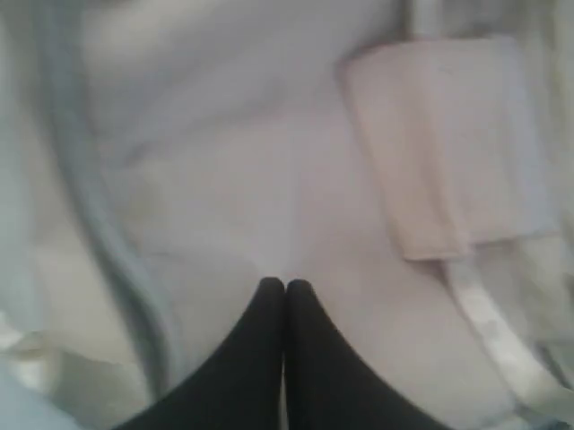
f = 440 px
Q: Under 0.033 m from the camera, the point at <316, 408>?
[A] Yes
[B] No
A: B
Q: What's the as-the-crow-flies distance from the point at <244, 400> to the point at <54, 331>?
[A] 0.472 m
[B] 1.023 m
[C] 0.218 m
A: C
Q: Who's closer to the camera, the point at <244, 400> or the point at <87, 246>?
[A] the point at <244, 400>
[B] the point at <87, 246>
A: A
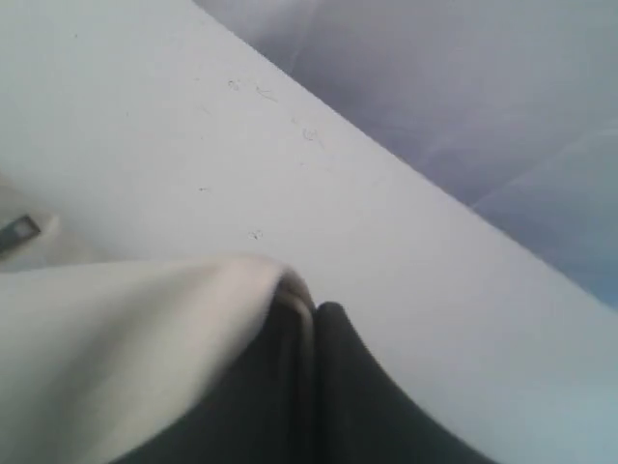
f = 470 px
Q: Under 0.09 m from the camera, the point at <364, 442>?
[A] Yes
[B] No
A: A
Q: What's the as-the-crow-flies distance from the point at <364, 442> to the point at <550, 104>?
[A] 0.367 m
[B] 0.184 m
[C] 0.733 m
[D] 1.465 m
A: A
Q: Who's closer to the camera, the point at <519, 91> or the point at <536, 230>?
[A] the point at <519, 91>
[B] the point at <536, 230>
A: A
